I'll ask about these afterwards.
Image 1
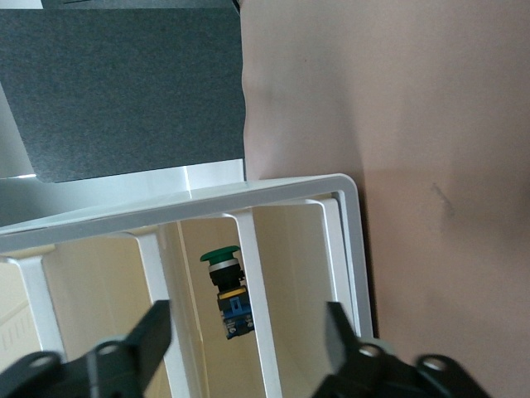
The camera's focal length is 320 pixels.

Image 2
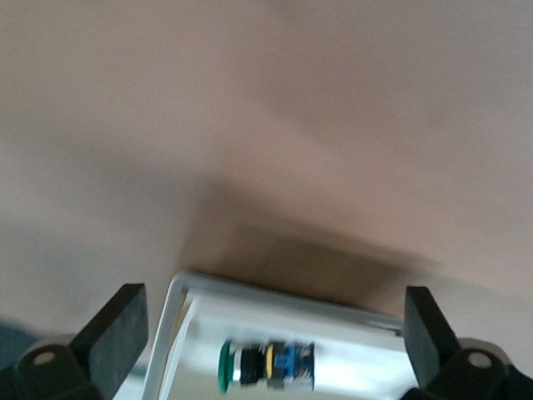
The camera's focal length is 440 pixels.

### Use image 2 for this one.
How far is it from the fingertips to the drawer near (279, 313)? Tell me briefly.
13.5 inches away.

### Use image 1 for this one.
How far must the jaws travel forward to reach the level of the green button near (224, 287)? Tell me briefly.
Approx. 4.7 inches.

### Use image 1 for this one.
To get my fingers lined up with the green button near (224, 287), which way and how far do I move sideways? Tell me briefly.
1.1 inches to the left or so.

